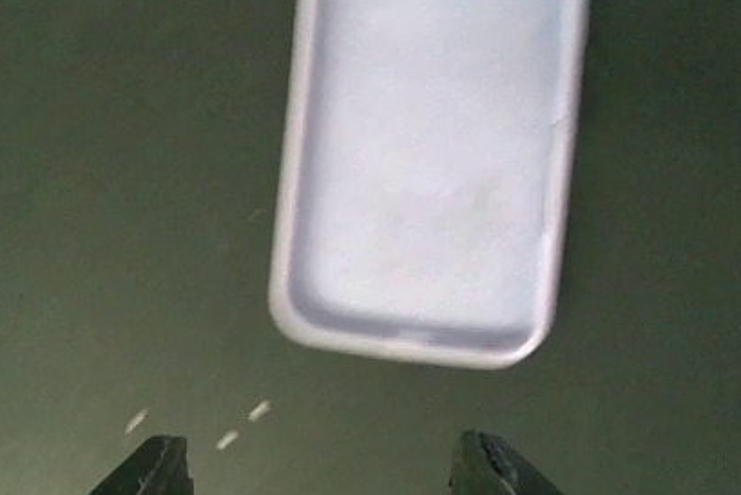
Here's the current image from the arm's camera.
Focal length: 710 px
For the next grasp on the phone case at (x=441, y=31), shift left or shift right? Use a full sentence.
To center on the phone case at (x=441, y=31), the arm must translate right.
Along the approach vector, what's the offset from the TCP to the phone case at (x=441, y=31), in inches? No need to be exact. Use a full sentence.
Counting only the direction the gripper points, the phone case at (x=441, y=31) is ahead of the jaw tips by 5 in.
